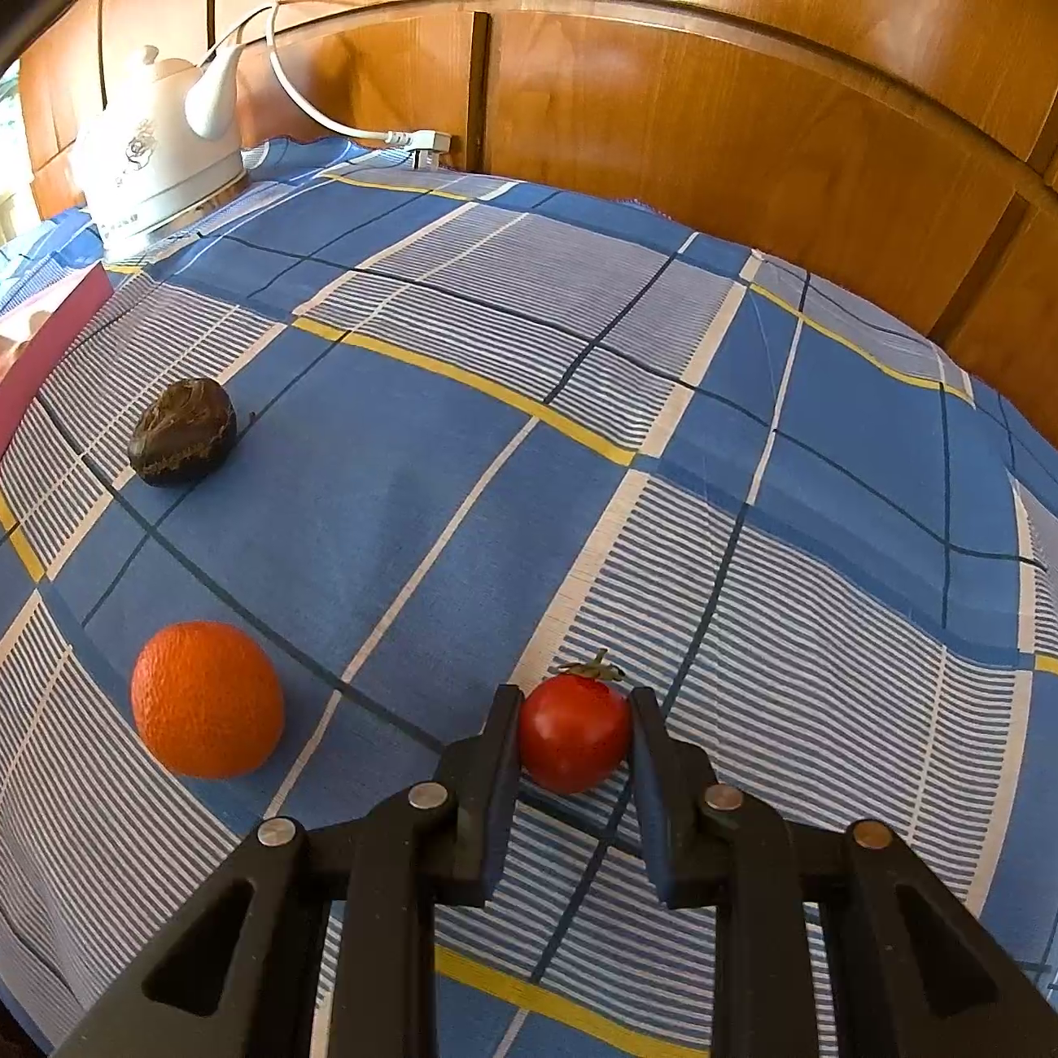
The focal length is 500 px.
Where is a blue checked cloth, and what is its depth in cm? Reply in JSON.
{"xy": [536, 427], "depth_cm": 16.6}
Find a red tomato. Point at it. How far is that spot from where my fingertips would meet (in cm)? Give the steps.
Where the fingertips would meet: pixel (578, 706), depth ≈ 12.9 cm
Red tomato: pixel (573, 718), depth ≈ 10.2 cm
Forward = object depth − fingertip depth = 10.2 − 12.9 = -2.7 cm
Right of the fingertips ≈ -0.1 cm
Down from the fingertips ≈ -0.5 cm
Total distance = √(forward² + right² + down²) = √((-2.7)² + (-0.1)² + (-0.5)²) = 2.7 cm
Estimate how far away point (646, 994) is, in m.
0.088
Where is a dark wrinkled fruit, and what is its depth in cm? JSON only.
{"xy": [184, 435], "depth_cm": 12.4}
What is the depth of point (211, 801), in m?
0.095
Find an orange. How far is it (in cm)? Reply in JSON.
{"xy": [207, 692], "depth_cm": 8.2}
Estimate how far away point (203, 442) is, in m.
0.129
